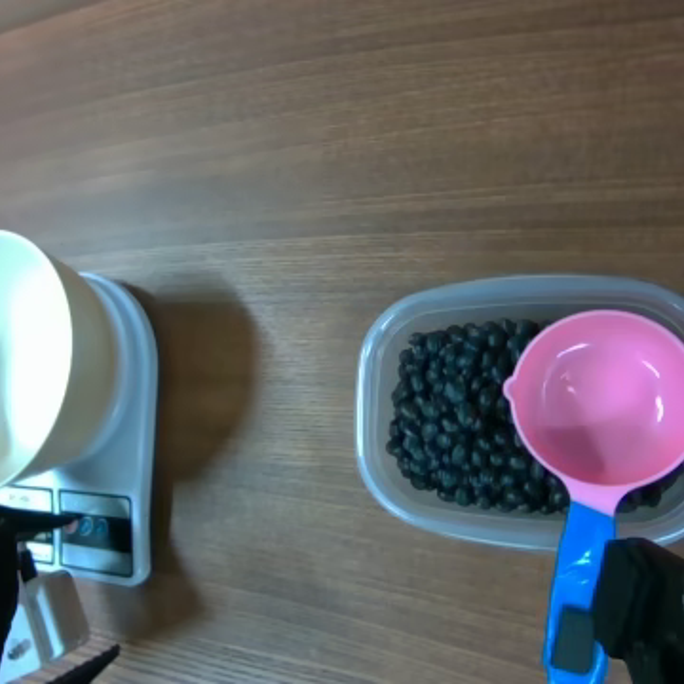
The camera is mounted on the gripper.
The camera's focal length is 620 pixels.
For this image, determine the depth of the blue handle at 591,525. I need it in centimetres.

25.1 centimetres

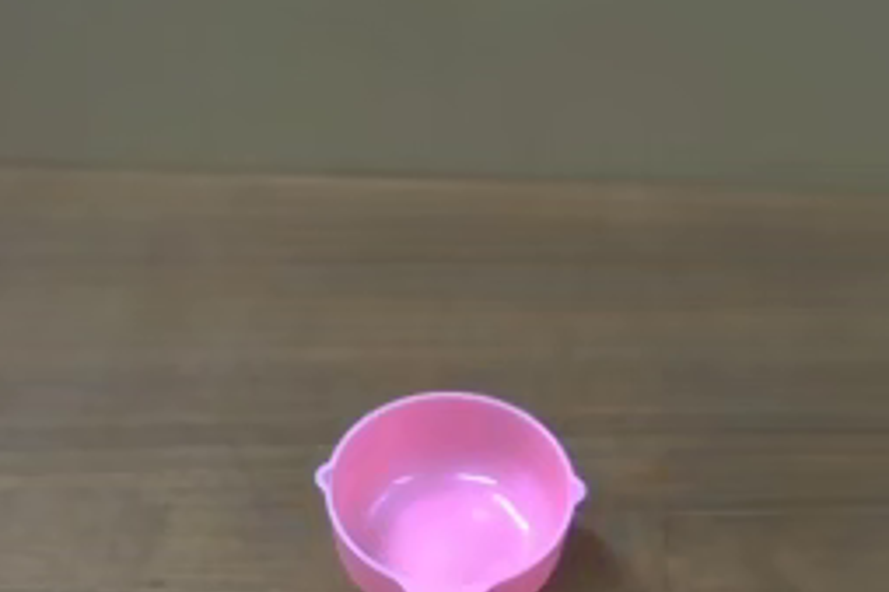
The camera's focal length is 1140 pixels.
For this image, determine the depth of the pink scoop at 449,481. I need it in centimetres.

36.9 centimetres

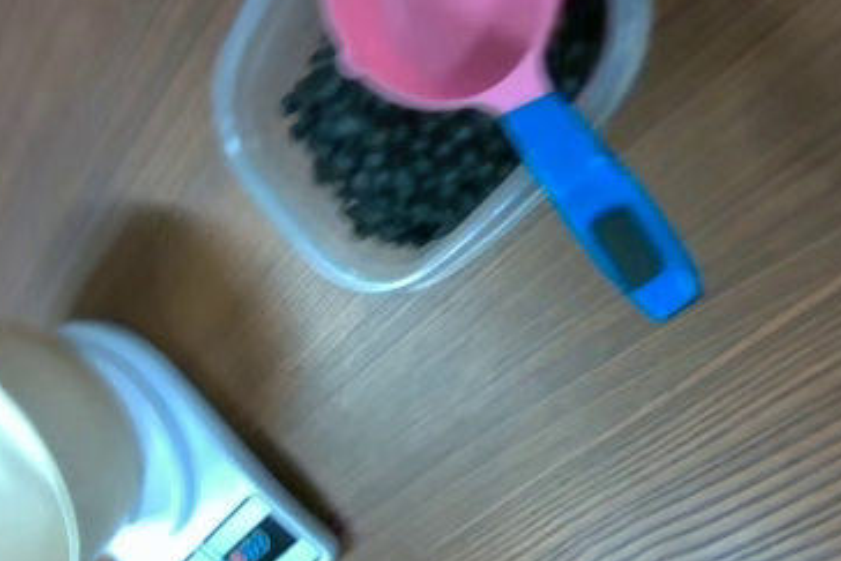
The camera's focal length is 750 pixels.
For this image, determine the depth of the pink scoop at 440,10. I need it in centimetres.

25.0 centimetres

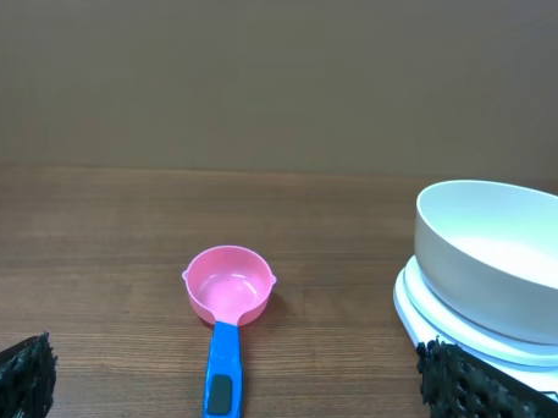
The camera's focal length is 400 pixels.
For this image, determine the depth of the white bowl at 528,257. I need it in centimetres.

35.7 centimetres

